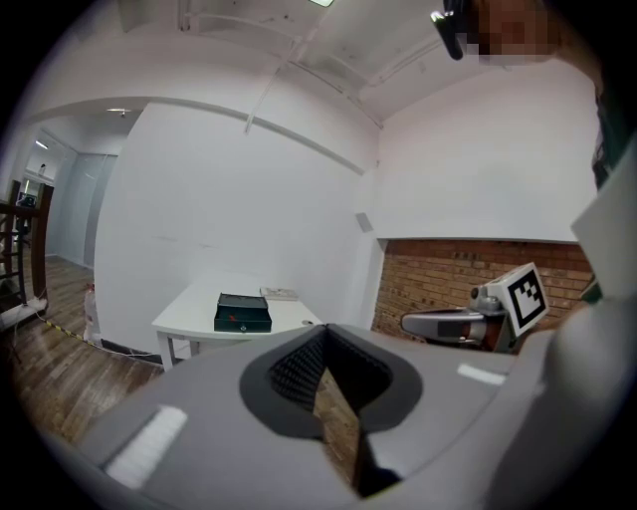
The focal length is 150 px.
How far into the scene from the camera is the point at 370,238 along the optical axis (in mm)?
1471

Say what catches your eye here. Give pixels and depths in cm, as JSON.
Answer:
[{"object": "box", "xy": [242, 313], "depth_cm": 62.9}]

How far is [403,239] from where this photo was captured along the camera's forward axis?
1297mm

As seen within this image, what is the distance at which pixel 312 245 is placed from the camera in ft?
4.202

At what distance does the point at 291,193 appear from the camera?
1.154 metres

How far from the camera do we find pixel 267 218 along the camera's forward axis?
107.8cm

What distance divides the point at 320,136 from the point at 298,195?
24.97 inches

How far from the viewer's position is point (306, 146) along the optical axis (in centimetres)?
118.2

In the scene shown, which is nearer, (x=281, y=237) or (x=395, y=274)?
(x=281, y=237)

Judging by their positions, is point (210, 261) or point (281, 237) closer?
point (210, 261)

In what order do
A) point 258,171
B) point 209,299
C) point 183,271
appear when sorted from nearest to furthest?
point 209,299
point 183,271
point 258,171

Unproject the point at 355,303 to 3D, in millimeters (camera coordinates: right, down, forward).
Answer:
(366, 507, 1467)

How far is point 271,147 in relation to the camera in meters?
1.033

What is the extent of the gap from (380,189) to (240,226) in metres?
1.400

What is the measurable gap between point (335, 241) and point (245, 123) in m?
1.298

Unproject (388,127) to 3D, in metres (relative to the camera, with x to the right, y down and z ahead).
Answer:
(0.885, -1.636, 1.491)

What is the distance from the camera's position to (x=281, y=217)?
113.1cm

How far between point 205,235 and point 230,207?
25.8cm
